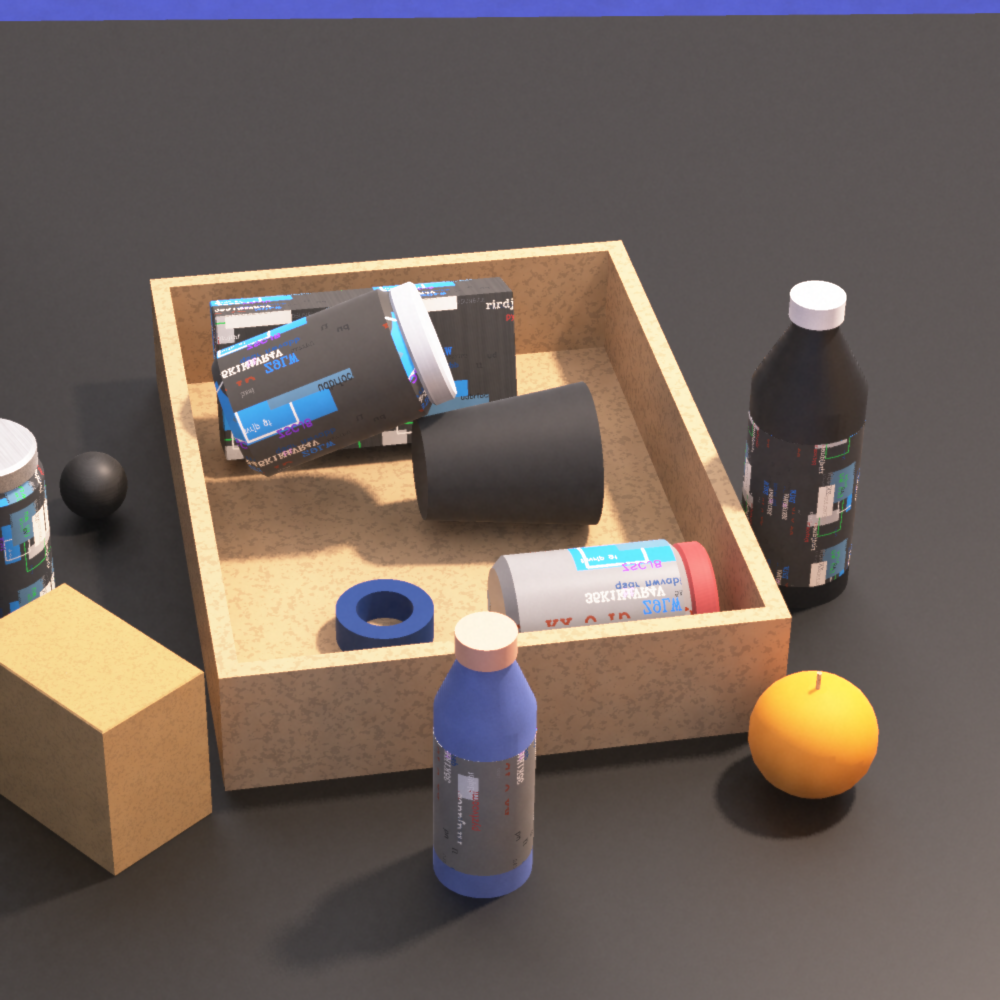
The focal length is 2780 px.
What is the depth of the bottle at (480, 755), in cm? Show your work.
True size ≈ 4.9 cm
Endpoints: (433, 755), (535, 755)
Size in the image = 535 - 433 = 102 px
Depth = focal length * true size / size in the image = 2780 * 4.9 / 102 = 133.5 cm
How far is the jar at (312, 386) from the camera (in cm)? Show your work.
True size ≈ 12.8 cm
Endpoints: (227, 420), (437, 337)
Size in the image = sqrt((437 - 227)^2 + (420 - 337)^2) = 226 px
Depth = focal length * true size / size in the image = 2780 * 12.8 / 226 = 157.5 cm
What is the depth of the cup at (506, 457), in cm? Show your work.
True size ≈ 11.3 cm
Endpoints: (412, 463), (602, 452)
Size in the image = sqrt((602 - 412)^2 + (463 - 452)^2) = 190 px
Depth = focal length * true size / size in the image = 2780 * 11.3 / 190 = 165.3 cm
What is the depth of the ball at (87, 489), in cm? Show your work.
True size ≈ 3.9 cm
Endpoints: (69, 508), (117, 461)
Size in the image = sqrt((117 - 69)^2 + (508 - 461)^2) = 67 px
Depth = focal length * true size / size in the image = 2780 * 3.9 / 67 = 161.8 cm
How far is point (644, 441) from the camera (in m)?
1.714
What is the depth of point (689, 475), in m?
1.604
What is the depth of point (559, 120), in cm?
207.1
